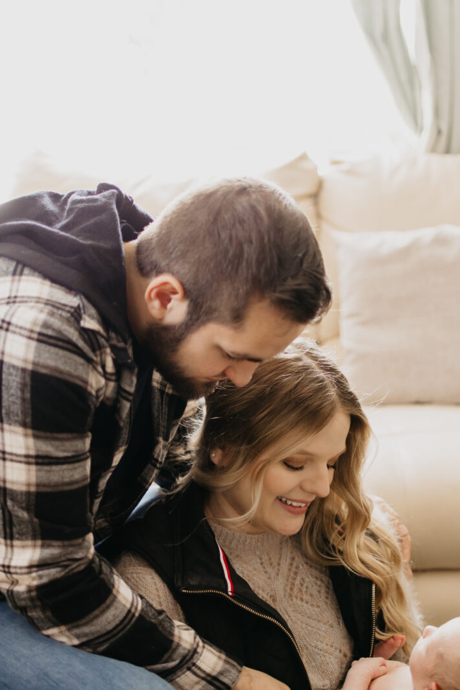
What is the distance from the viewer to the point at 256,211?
99cm

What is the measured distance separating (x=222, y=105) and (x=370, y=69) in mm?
575

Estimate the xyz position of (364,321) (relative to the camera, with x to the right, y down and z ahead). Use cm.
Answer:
(37, -6, 232)

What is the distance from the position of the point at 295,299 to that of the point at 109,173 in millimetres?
1644

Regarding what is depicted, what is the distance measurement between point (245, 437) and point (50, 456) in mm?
373

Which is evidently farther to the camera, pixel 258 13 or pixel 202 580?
pixel 258 13

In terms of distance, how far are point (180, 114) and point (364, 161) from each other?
3.16 feet

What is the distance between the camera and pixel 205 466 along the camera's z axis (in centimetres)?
131

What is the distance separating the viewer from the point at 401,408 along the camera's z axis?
2.22 metres

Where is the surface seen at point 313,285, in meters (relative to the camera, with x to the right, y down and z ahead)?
(0.10, -0.07, 1.01)

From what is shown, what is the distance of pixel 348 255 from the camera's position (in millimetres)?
2420

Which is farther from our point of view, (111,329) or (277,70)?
(277,70)

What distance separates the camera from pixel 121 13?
3258 mm

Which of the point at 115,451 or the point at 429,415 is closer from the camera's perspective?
the point at 115,451

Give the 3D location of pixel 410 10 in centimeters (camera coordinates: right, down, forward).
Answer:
(66, -121, 315)

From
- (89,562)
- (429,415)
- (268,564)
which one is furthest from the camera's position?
(429,415)

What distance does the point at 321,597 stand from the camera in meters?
1.28

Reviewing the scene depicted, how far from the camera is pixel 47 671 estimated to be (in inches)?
37.4

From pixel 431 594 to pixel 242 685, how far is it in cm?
87

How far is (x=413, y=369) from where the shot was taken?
226 cm

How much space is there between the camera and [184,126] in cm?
333

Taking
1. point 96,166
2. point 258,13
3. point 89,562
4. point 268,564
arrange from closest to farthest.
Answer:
point 89,562 < point 268,564 < point 96,166 < point 258,13

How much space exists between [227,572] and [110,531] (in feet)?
0.64
